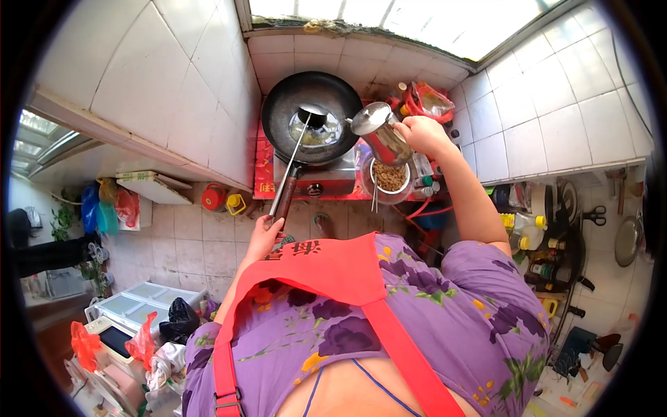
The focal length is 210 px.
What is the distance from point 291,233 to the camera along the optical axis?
53.43 inches

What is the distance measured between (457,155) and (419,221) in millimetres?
1072

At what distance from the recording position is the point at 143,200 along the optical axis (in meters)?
1.157

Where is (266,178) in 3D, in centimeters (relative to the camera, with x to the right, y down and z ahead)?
(-27.1, -10.6, 81.2)

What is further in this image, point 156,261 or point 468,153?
point 156,261

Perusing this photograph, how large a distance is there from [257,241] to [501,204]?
0.756 meters

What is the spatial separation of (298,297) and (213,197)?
3.302 feet

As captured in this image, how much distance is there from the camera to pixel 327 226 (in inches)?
53.87

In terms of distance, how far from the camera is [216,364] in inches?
6.46

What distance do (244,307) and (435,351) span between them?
0.224m

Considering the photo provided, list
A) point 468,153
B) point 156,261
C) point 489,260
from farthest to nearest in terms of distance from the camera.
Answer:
point 156,261 > point 468,153 > point 489,260

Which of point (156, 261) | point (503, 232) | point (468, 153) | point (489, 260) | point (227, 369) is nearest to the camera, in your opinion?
point (227, 369)

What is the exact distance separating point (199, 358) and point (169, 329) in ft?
2.597

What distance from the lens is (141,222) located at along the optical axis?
3.755ft

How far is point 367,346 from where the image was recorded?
0.169m

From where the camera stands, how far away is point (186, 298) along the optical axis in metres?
1.000

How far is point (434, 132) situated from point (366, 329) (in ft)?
1.137

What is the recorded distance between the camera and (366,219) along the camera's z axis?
144.6 centimetres

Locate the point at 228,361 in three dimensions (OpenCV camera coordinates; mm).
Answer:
(-119, 176, 171)

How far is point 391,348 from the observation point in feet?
0.495

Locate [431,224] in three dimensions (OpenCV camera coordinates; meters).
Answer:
(0.668, 0.136, 1.363)

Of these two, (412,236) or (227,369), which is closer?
(227,369)

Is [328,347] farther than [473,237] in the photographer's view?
No
